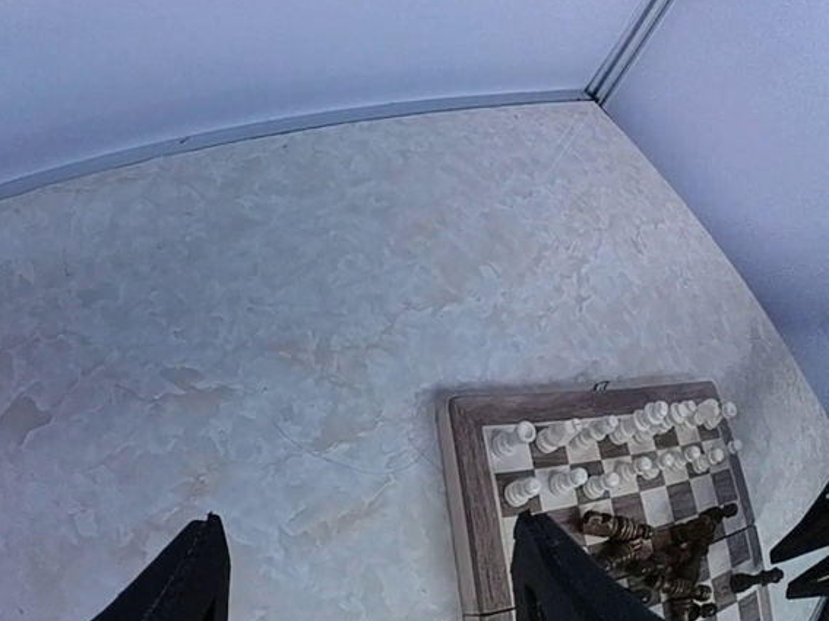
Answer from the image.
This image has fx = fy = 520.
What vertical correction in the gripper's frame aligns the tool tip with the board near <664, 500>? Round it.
20 centimeters down
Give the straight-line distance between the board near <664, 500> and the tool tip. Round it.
Approx. 34 centimeters
